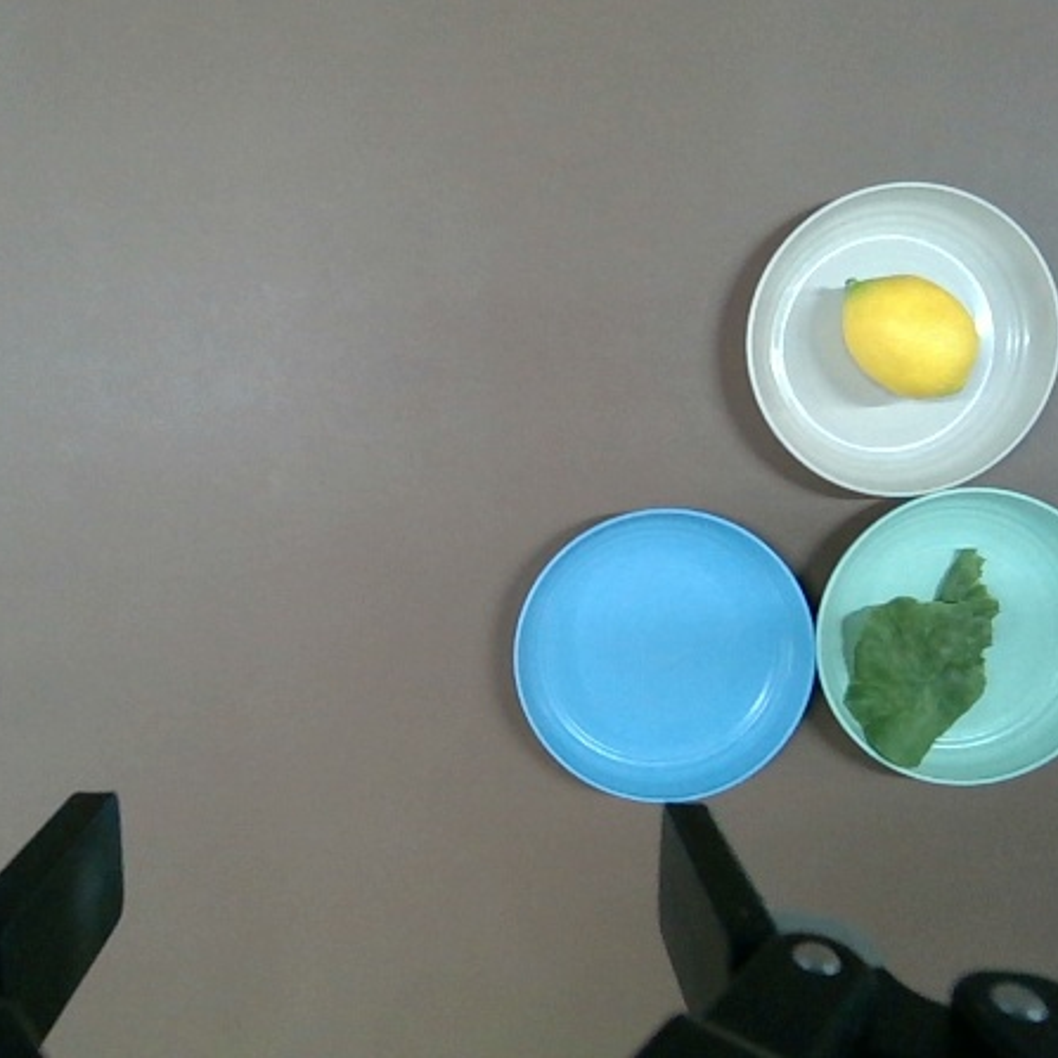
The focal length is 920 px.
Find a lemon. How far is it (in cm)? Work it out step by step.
Location: (907, 330)
Opposite edges: (846, 337), (976, 337)
Apparent size = 976 − 846 = 130 px
Actual size ≈ 7.5 cm
Distance = focal length × actual size ÷ apparent size = 920 × 7.5 ÷ 130 = 53.1 cm
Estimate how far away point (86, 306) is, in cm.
62.3
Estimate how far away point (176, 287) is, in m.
0.62
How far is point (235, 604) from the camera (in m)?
0.64
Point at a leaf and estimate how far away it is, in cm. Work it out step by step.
Location: (912, 649)
Opposite edges: (849, 710), (990, 627)
Apparent size = √((990 − 849)² + (710 − 627)²) = 164 px
Actual size ≈ 10.7 cm
Distance = focal length × actual size ÷ apparent size = 920 × 10.7 ÷ 164 = 60.0 cm
